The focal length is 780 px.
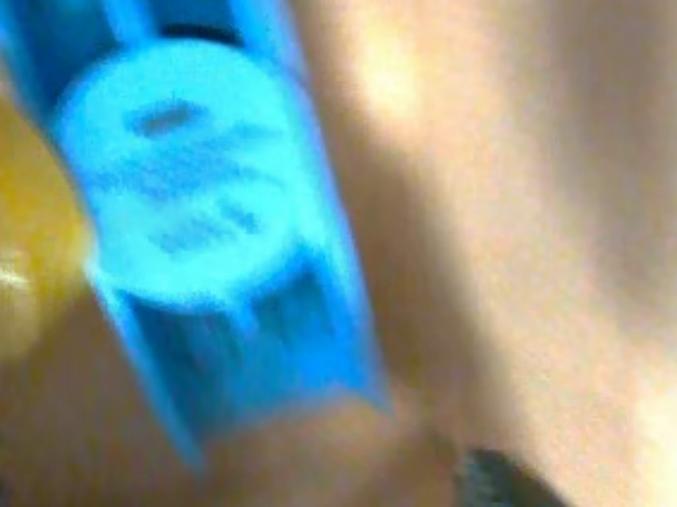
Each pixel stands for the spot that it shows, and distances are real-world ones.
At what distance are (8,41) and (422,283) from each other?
0.392ft

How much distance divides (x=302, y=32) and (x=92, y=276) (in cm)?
7.3

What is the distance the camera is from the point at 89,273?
0.522 feet

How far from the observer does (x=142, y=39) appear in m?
0.146

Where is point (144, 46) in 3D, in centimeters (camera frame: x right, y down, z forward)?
(-3.7, -4.0, 14.4)

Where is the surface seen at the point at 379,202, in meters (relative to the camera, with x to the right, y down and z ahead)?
(0.010, -0.013, 0.197)

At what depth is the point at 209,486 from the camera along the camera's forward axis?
215mm

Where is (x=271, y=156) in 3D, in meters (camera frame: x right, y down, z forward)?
(-0.014, -0.019, 0.154)

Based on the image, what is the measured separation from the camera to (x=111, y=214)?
15.3cm

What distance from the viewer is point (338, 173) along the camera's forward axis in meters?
0.192

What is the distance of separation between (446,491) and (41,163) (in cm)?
13.4

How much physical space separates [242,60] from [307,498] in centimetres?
12.2

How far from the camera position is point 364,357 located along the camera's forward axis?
192mm

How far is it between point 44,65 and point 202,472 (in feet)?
0.390

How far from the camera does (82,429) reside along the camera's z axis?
20.0cm

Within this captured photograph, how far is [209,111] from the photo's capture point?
14.8 centimetres

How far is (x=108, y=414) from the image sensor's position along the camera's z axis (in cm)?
20.0
